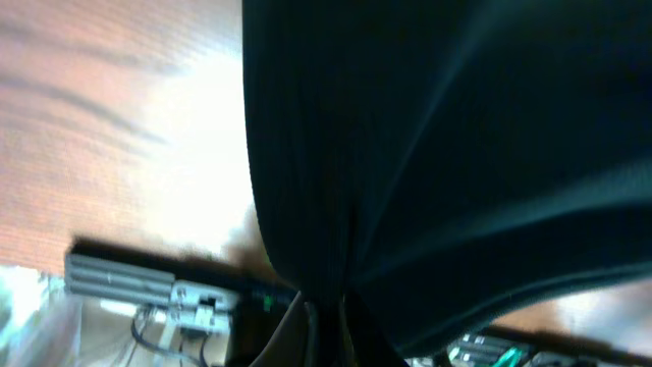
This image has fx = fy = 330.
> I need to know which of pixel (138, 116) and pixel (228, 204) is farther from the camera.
pixel (228, 204)
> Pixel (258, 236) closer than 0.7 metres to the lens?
Yes
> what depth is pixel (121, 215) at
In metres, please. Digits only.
0.320
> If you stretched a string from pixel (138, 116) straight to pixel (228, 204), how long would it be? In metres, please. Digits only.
0.110
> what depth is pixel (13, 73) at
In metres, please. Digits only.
0.246
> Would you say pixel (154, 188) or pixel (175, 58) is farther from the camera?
pixel (154, 188)
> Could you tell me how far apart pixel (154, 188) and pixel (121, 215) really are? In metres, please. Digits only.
0.049
